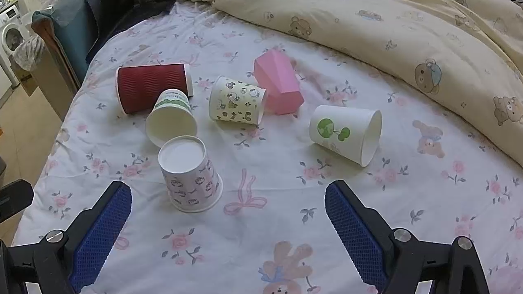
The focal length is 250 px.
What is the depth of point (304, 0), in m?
0.509
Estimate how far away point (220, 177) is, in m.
0.314
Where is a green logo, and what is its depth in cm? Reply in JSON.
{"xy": [347, 134], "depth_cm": 26.5}
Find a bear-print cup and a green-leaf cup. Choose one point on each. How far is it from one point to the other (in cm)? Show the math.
Bear-print cup: pixel (236, 101), depth ≈ 34.6 cm
Green-leaf cup: pixel (173, 116), depth ≈ 33.6 cm
Gap across the image ≈ 8.8 cm
Depth gap = 34.6 − 33.6 = 1.0 cm
Distance = √(gap across the image² + depth gap²) = √(8.8² + 1.0²) = 8.9 cm
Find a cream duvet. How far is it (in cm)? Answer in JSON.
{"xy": [381, 13], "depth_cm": 41.8}
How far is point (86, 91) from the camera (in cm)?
49.4
